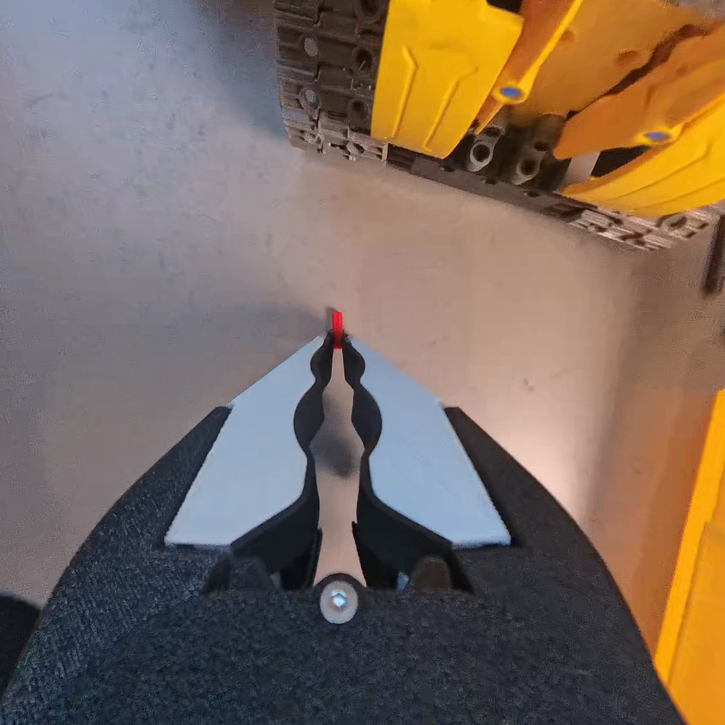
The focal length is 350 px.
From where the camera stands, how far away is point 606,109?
0.10 metres

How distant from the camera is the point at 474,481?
0.08 meters

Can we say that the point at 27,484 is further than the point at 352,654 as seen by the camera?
Yes

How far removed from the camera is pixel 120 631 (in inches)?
1.89

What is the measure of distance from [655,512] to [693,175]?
0.14 m

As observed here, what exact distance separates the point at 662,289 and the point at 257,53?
0.20 m

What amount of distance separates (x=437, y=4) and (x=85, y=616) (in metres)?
0.13

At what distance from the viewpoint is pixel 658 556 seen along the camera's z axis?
0.541 ft

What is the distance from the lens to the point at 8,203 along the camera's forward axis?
0.14m

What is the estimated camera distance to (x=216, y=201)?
0.15 m

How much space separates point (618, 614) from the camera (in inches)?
2.18

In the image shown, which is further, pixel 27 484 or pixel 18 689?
pixel 27 484

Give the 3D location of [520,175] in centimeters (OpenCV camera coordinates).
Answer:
(5.5, -6.6, 13.1)

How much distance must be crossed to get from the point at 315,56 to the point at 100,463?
0.566 feet

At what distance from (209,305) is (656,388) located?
20.2 centimetres

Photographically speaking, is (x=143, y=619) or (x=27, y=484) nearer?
(x=143, y=619)

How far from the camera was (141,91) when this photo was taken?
150 millimetres

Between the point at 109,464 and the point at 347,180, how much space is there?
0.16 metres

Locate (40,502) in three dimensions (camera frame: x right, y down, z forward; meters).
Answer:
(-0.142, 0.061, 0.144)

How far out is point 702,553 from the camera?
0.13 metres

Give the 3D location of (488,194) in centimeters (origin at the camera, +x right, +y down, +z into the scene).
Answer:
(5.3, -7.2, 15.8)
